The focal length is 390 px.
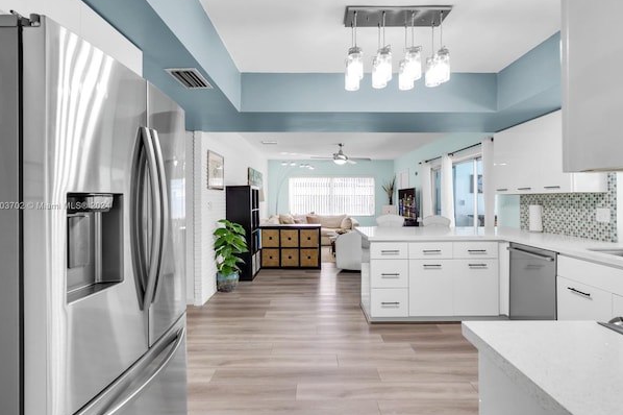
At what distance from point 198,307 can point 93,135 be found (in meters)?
3.81

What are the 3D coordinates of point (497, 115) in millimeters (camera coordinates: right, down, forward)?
(1824, -904, 3781)

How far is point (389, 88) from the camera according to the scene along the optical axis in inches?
145

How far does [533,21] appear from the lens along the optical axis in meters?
2.67

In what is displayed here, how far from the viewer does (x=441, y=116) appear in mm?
3854

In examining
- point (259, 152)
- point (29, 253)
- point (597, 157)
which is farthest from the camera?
point (259, 152)

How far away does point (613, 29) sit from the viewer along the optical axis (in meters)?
0.64

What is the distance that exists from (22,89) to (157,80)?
6.74ft

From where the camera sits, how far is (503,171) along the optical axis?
4262 mm

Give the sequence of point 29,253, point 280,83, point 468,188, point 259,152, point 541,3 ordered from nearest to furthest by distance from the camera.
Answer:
point 29,253 < point 541,3 < point 280,83 < point 468,188 < point 259,152

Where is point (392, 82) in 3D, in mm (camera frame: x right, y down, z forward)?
(773, -1191, 3686)

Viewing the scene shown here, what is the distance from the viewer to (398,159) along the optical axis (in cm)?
1081

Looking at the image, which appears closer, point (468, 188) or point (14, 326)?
point (14, 326)

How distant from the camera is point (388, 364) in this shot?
2870 millimetres

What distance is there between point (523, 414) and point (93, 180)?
1.22m

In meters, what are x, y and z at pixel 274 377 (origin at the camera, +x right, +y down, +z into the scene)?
(-0.26, 1.18, 2.68)

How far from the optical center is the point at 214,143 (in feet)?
17.3

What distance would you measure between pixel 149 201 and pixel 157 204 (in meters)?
0.05

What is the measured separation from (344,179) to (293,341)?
8.37m

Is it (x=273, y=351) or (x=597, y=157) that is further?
(x=273, y=351)

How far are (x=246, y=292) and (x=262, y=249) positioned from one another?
1.85 meters

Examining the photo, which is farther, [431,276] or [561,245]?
[431,276]

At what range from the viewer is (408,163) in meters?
9.70
